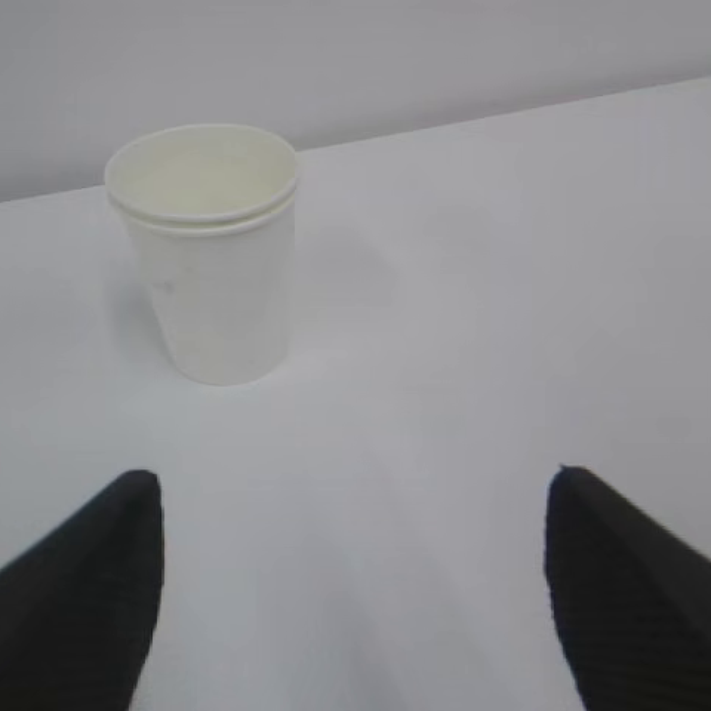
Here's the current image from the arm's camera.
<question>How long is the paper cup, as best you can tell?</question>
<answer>About 0.102 meters</answer>
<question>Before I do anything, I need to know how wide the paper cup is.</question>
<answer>About 0.055 meters</answer>
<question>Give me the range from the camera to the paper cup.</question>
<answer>About 0.297 meters</answer>
